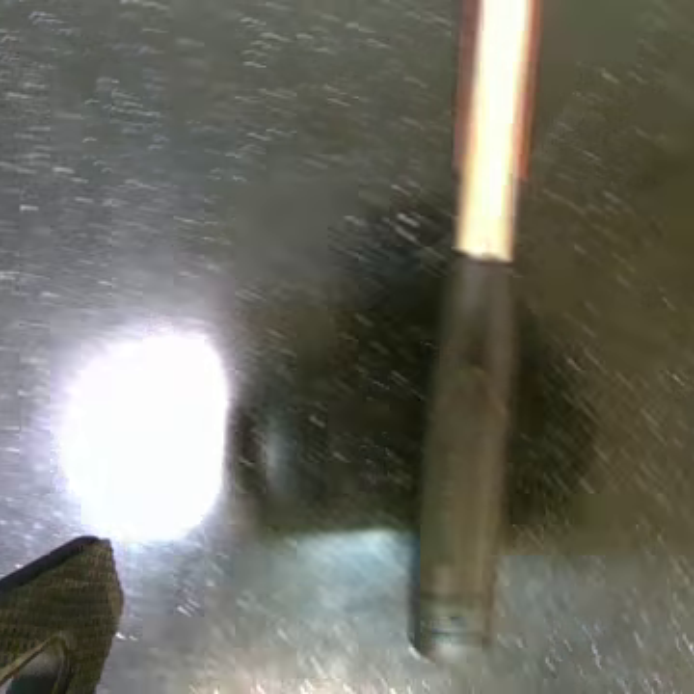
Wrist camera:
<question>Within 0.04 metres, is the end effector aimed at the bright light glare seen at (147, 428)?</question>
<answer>no</answer>
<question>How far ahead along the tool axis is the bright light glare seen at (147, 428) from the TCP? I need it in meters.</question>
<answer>0.033</answer>
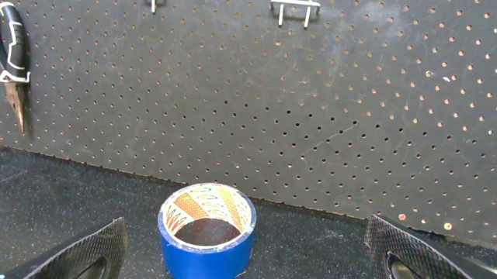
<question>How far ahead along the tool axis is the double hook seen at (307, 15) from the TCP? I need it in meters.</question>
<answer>0.245</answer>
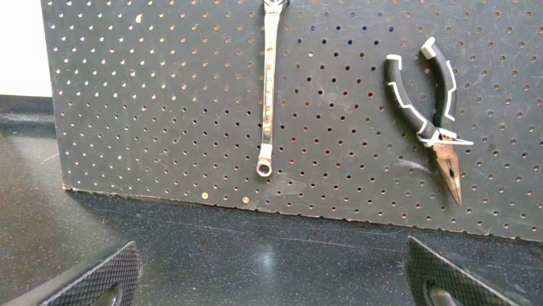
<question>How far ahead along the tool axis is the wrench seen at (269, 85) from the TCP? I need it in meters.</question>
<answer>0.224</answer>
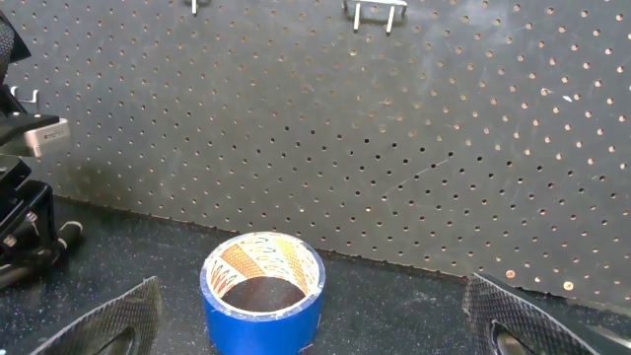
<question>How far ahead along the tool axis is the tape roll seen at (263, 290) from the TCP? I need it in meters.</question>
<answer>0.131</answer>
